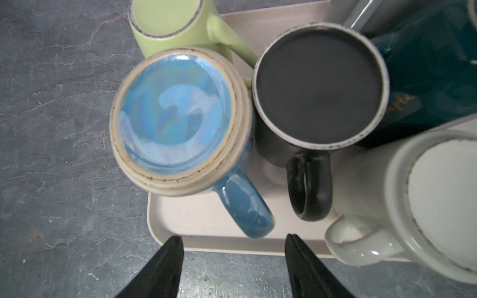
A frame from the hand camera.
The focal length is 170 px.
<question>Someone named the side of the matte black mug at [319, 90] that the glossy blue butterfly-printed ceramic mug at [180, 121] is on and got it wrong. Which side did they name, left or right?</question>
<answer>right</answer>
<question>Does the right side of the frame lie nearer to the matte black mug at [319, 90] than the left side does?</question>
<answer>yes</answer>
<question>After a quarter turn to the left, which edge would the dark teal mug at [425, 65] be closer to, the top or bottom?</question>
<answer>top</answer>
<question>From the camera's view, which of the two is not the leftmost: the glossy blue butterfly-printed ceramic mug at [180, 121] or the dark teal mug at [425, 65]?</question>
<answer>the dark teal mug</answer>
